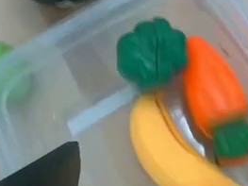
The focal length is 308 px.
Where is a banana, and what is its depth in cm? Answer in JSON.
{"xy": [177, 164], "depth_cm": 19.3}
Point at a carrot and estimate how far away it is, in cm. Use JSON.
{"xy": [213, 92], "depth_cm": 19.8}
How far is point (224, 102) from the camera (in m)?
0.195
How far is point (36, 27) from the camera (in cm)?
26.9
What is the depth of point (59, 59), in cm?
25.9
